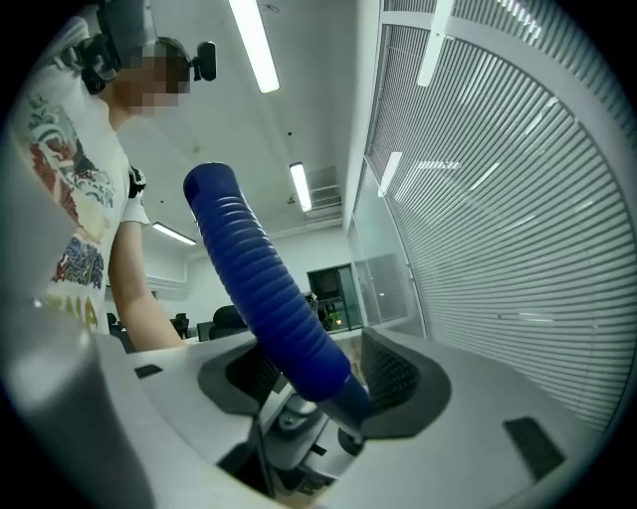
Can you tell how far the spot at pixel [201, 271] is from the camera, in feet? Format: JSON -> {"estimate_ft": 13.0}
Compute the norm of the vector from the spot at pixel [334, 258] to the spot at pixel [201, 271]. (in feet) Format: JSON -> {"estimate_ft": 13.5}
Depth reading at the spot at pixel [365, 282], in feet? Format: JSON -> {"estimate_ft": 9.3}
